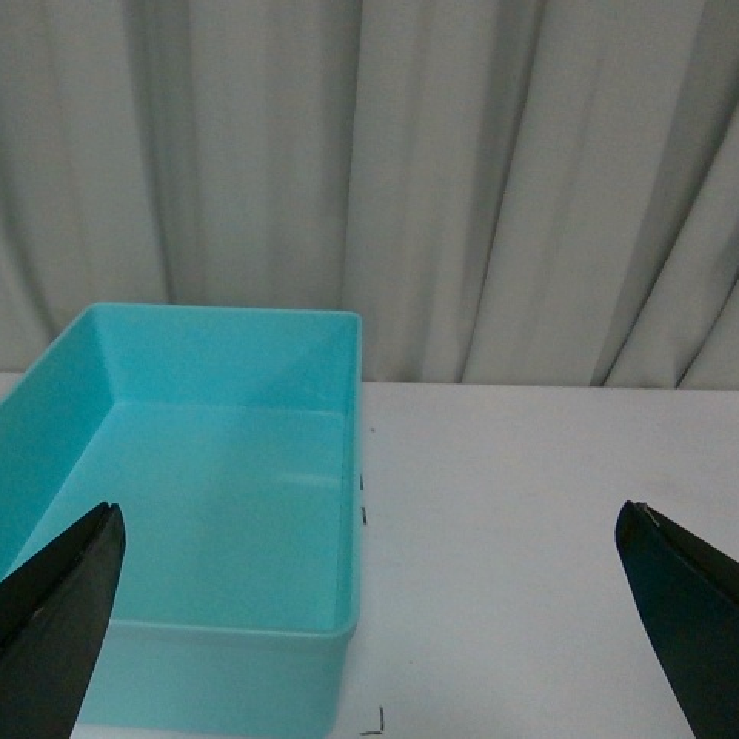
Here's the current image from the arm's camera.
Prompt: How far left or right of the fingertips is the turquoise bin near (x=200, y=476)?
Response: The left/right gap between the gripper fingers and the turquoise bin near (x=200, y=476) measures 92 mm to the left.

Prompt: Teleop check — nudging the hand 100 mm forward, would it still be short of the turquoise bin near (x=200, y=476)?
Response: Yes

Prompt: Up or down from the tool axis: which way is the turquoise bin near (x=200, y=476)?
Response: In the gripper's frame, pointing straight at the turquoise bin near (x=200, y=476) requires the gripper to move down.

